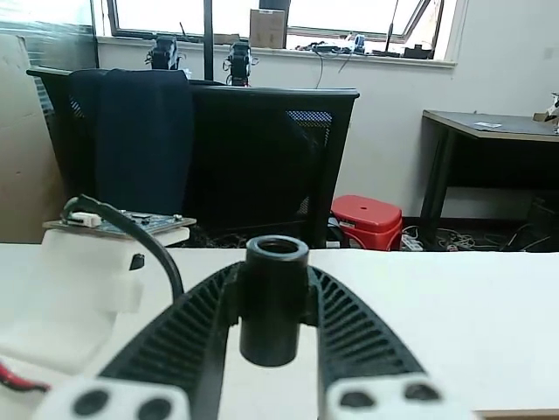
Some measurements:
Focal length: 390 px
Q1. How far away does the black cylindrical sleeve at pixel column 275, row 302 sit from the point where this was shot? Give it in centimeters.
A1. 12.8 centimeters

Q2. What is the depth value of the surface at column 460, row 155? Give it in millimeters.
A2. 2364 millimeters

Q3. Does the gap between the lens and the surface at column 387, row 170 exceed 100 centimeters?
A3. yes

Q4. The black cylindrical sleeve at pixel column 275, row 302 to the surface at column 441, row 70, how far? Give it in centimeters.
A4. 269.4 centimeters

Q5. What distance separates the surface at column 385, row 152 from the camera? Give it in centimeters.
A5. 259.5 centimeters

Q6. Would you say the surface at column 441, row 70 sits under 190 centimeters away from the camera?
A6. no

